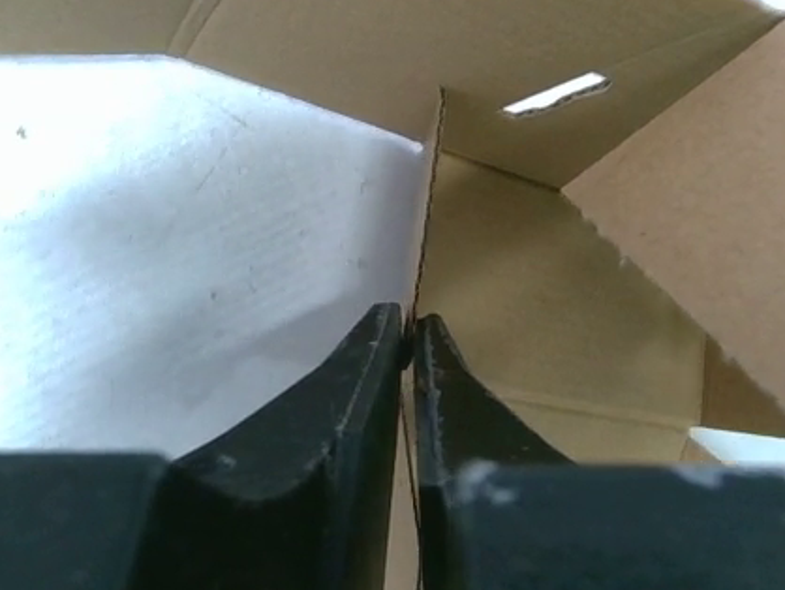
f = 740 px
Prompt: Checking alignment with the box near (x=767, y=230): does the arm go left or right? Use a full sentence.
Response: Horizontally, the box is offset from the gripper to the right.

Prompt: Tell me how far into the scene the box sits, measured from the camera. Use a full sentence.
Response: From where the picture was taken, the box is about 11.7 cm away.

